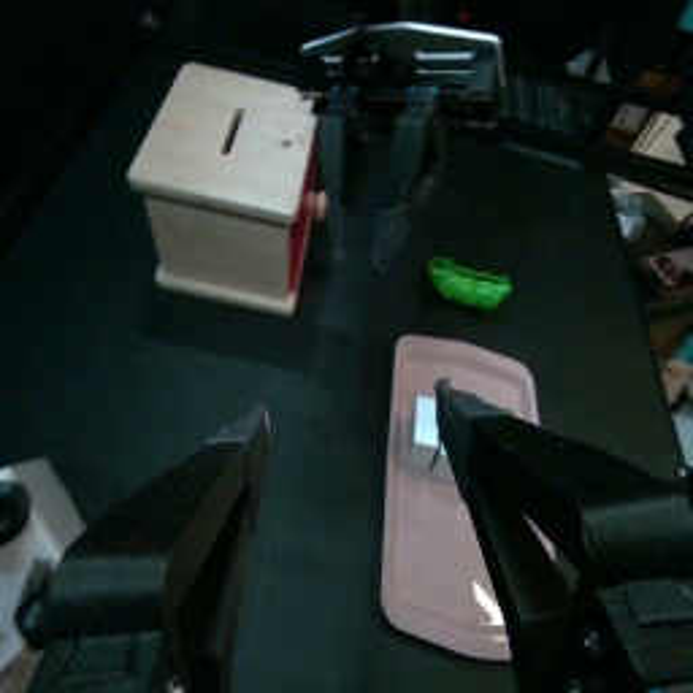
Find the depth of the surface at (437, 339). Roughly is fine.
45cm
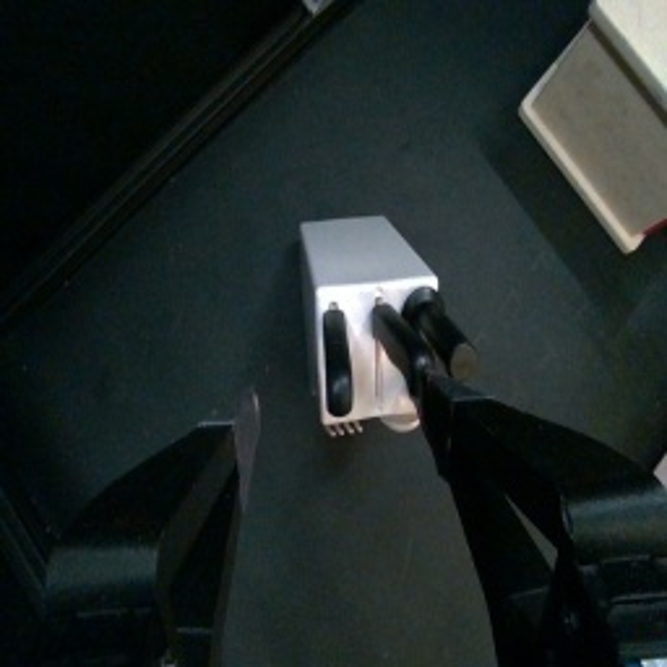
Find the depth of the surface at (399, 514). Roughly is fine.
34cm
